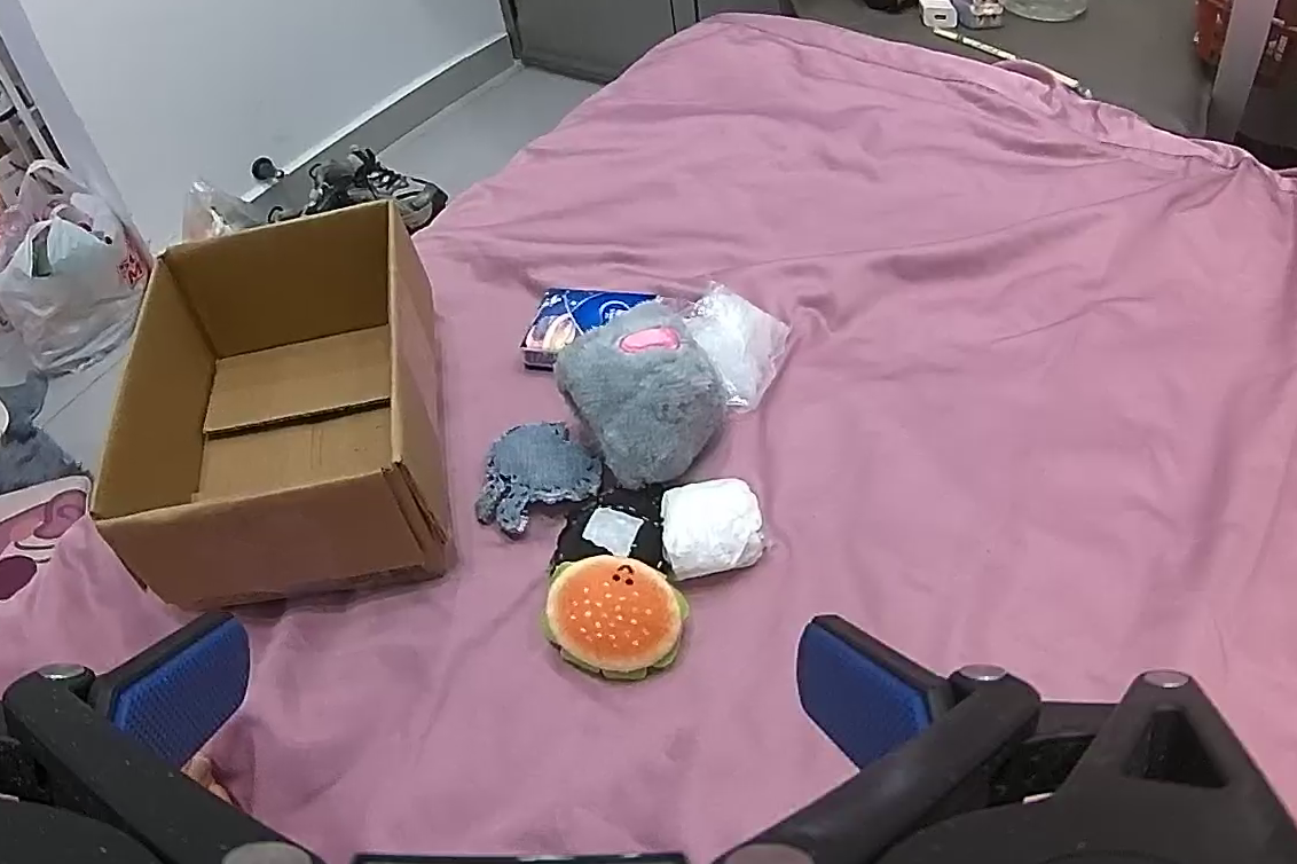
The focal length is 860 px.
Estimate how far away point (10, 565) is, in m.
0.991
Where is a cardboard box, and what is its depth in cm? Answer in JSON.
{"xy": [269, 457], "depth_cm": 49.9}
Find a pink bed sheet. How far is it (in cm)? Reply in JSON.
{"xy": [1084, 421], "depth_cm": 38.3}
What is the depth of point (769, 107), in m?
0.627
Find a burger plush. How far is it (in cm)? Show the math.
Location: (613, 612)
Opposite edges: (546, 601), (682, 634)
Size in pixels = √((682 - 546)² + (634 - 601)²) = 140 px
Real size ≈ 6.1 cm
Depth = focal length × real size / size in pixels = 860 × 6.1 / 140 = 37.5 cm
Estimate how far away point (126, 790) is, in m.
0.063
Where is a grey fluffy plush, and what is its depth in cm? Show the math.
Location: (652, 406)
Opposite edges: (604, 325), (690, 467)
Size in pixels = √((690 - 604)² + (467 - 325)²) = 166 px
Real size ≈ 8.0 cm
Depth = focal length × real size / size in pixels = 860 × 8.0 / 166 = 41.4 cm
